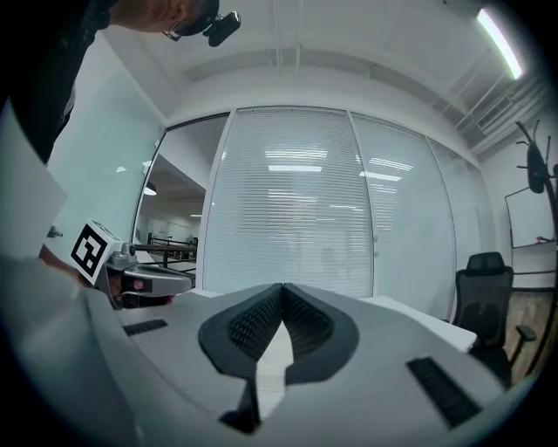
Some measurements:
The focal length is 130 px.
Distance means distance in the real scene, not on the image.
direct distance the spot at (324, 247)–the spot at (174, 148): 249.0 cm.
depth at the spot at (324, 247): 74.7 cm.
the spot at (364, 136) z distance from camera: 90.7 cm.
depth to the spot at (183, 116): 104.6 cm.
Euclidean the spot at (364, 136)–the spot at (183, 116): 189.0 cm.
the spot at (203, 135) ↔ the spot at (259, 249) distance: 243.0 cm.
